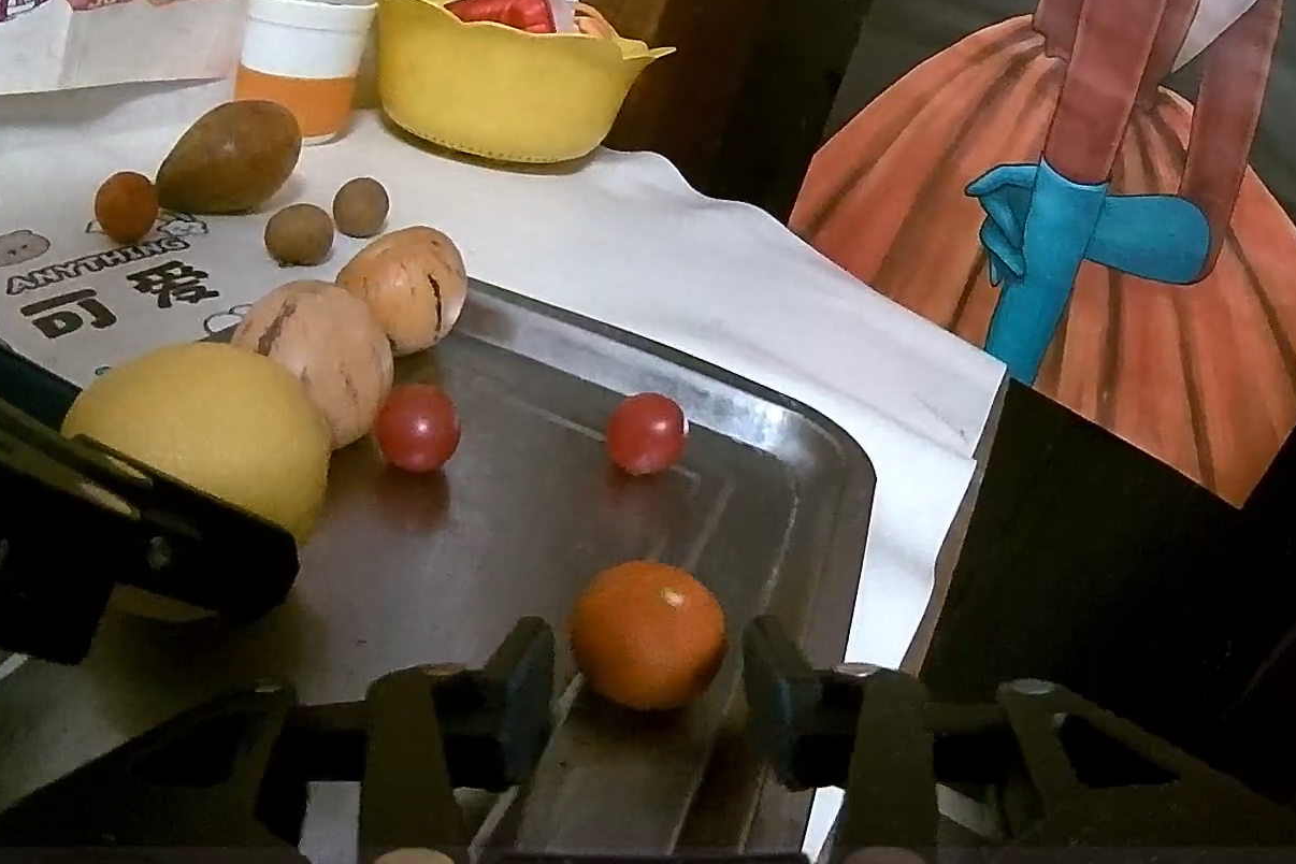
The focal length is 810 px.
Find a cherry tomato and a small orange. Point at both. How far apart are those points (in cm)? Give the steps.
Cherry tomato: pixel (644, 433), depth ≈ 24.0 cm
Small orange: pixel (644, 627), depth ≈ 15.9 cm
Offset in the image plane ≈ 4.0 cm
Depth offset = 24.0 - 15.9 = 8.1 cm
Distance = √(offset in the image plane² + depth offset²) = √(4.0² + 8.1²) = 9.0 cm
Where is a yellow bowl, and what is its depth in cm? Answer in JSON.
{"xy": [507, 94], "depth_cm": 45.8}
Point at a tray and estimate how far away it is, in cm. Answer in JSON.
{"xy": [417, 569], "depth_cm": 18.9}
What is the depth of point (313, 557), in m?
0.181
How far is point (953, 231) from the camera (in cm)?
75.1
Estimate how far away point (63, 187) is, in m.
0.305
